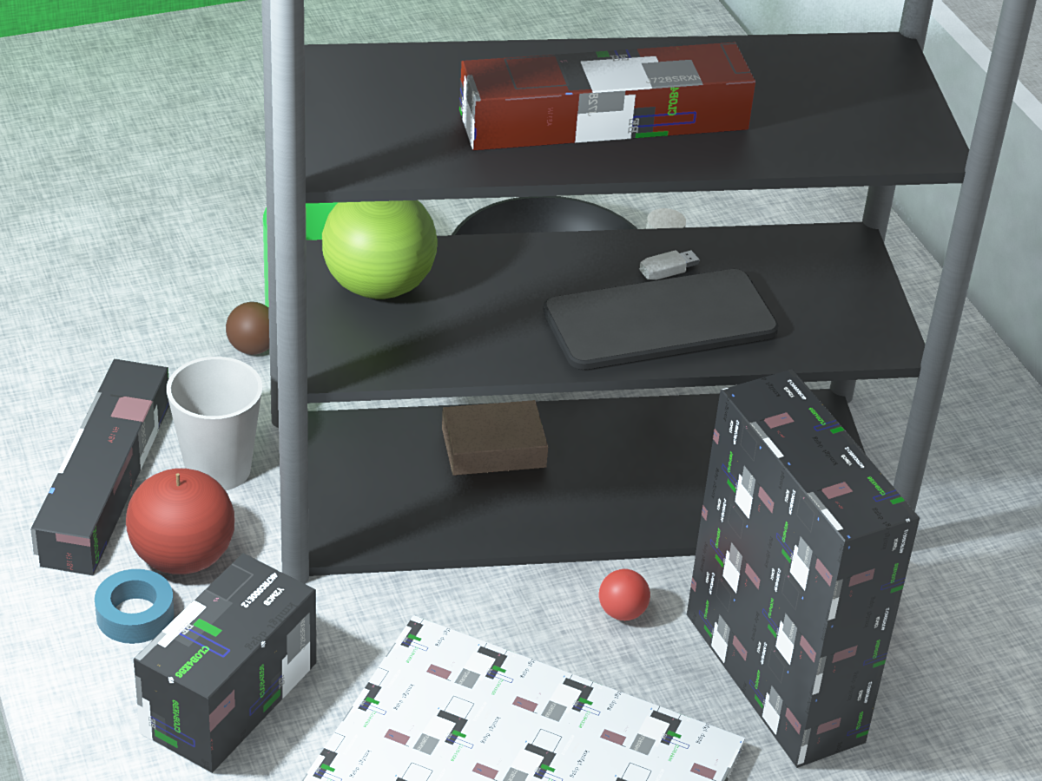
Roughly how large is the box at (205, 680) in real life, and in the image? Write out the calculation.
Real size ≈ 14.3 cm
Edge pixels: (150, 739), (300, 581)
Apparent size = √((300 - 150)² + (739 - 581)²) = 218 px
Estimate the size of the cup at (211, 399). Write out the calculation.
Real size ≈ 8.6 cm
Edge pixels: (202, 471), (218, 357)
Apparent size = √((218 - 202)² + (471 - 357)²) = 115 px
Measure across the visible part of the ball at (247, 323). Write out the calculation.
Real size ≈ 4.1 cm
Edge pixels: (247, 302), (248, 353)
Apparent size = √((248 - 247)² + (353 - 302)²) = 51 px
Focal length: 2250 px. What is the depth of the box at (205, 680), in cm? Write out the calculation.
Depth = focal length · real size / apparent size = 2250 · 14.3 / 218 = 147.6 cm
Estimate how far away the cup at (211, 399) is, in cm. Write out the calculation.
Depth = focal length · real size / apparent size = 2250 · 8.6 / 115 = 168.3 cm
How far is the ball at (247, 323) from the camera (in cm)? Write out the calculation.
Depth = focal length · real size / apparent size = 2250 · 4.1 / 51 = 180.9 cm
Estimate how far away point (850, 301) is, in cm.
161.7
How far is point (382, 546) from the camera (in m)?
1.64
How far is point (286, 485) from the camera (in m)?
1.55
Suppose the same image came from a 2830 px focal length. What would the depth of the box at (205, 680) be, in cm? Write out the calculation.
Depth = focal length · real size / apparent size = 2830 · 14.3 / 218 = 185.6 cm
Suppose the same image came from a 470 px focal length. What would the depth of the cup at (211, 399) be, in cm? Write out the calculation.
Depth = focal length · real size / apparent size = 470 · 8.6 / 115 = 35.1 cm
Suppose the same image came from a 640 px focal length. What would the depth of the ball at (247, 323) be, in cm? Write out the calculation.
Depth = focal length · real size / apparent size = 640 · 4.1 / 51 = 51.5 cm
